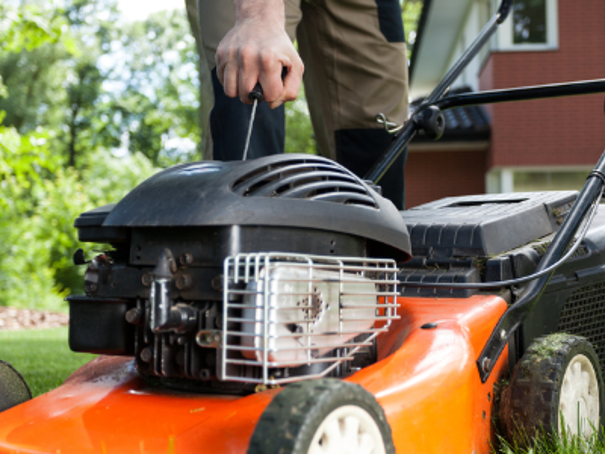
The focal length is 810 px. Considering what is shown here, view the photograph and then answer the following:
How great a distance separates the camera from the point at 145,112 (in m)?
30.2

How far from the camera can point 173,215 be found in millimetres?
1233

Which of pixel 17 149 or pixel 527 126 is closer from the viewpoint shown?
pixel 17 149

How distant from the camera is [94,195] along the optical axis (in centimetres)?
1935

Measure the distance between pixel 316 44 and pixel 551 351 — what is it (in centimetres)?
125

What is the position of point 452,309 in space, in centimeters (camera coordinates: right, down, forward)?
(29, 16, 158)

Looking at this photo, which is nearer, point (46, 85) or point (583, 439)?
point (583, 439)

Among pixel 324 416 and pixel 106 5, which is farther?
pixel 106 5

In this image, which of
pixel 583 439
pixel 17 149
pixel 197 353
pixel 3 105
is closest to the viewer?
pixel 197 353

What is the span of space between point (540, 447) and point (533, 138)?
9.91 meters

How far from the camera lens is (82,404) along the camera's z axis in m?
1.42

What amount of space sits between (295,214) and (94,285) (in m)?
0.39

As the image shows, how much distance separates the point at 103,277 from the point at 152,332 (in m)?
0.13

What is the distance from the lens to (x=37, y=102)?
2328 centimetres

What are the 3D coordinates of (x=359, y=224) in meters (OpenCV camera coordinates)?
(0.10, 0.00, 1.37)

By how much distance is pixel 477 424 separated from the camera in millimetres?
1481

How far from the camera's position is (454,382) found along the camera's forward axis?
1.42m

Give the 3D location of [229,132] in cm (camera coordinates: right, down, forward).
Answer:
(-17, -22, 190)

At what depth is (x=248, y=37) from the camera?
1548 millimetres

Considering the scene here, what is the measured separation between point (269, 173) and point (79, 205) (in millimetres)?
14487

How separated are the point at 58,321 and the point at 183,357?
27.4 ft

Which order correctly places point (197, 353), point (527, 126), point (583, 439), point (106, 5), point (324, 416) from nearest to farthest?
point (324, 416) < point (197, 353) < point (583, 439) < point (527, 126) < point (106, 5)

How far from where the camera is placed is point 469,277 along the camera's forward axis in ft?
5.54
